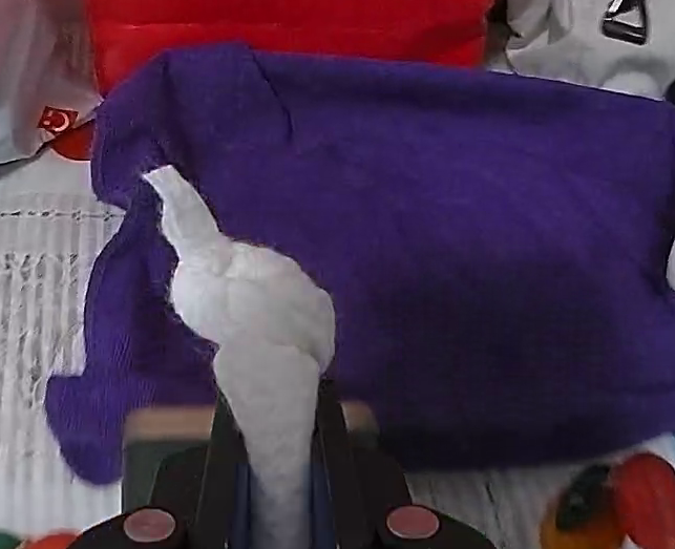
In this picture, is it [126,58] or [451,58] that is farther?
[451,58]

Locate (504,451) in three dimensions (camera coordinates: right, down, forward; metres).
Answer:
(0.067, 0.071, 0.244)

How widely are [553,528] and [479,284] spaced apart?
0.120 meters

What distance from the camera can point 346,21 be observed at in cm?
32.7

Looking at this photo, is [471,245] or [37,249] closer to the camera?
[37,249]

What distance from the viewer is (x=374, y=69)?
342 mm

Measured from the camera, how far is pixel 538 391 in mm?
274

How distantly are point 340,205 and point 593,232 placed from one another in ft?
0.474

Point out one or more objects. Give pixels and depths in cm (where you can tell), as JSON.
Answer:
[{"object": "purple cloth", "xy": [443, 241], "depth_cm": 31.7}, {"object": "white rag", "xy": [265, 325]}]

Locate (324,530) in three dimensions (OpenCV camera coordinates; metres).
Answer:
(-0.001, 0.034, 0.081)

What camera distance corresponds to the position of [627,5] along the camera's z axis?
34.9 cm

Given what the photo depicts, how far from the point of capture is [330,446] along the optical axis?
0.095 m

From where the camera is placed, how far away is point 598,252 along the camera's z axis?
0.332m

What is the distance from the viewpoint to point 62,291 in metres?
0.269

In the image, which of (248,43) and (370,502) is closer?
(370,502)

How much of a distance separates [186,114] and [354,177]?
92mm

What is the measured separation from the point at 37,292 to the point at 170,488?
0.687 feet

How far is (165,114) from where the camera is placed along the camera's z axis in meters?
0.295
